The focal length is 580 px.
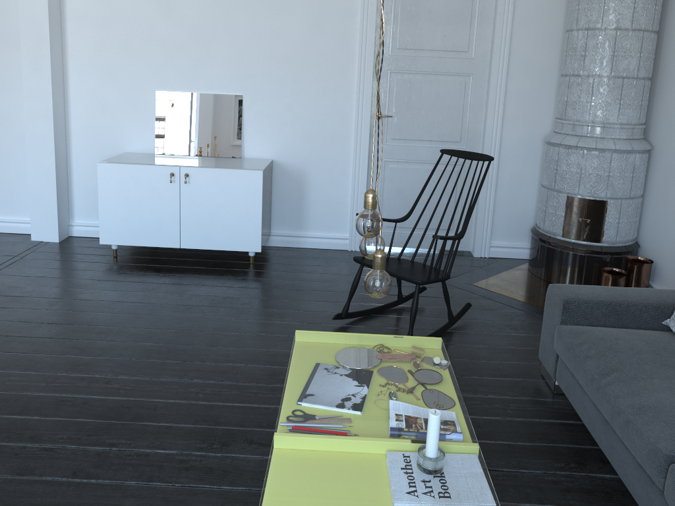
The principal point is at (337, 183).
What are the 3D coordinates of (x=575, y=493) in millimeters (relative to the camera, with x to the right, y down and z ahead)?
(857, 1116, 2094)

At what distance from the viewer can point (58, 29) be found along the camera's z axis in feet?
14.8

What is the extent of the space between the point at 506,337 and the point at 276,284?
1.54 m

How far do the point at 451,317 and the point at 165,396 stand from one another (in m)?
1.66

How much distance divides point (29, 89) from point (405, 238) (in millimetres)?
3198

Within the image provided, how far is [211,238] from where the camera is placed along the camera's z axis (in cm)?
428

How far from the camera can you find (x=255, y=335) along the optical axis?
3215mm

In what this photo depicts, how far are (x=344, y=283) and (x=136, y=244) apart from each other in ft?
5.18

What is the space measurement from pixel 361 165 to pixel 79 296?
2.26 meters

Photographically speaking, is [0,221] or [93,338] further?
[0,221]

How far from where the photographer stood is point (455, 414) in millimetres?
10486

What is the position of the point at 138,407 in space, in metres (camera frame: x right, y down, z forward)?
(-0.85, 0.96, 2.49)

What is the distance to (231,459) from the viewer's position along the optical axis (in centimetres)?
219

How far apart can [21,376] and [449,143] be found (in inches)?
133

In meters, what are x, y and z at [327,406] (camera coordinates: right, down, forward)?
(-0.16, 3.70, 9.67)

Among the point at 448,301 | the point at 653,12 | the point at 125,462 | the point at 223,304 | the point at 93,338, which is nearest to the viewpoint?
the point at 125,462

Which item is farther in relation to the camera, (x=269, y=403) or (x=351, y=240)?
(x=351, y=240)

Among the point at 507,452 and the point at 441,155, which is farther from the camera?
the point at 441,155

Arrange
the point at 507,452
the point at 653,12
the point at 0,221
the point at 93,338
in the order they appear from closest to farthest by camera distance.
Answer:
the point at 507,452
the point at 93,338
the point at 653,12
the point at 0,221

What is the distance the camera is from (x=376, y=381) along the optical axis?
33.3 feet

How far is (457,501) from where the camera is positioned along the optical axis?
9.97 m

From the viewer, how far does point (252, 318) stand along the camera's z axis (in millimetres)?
3432

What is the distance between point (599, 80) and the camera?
3963 mm
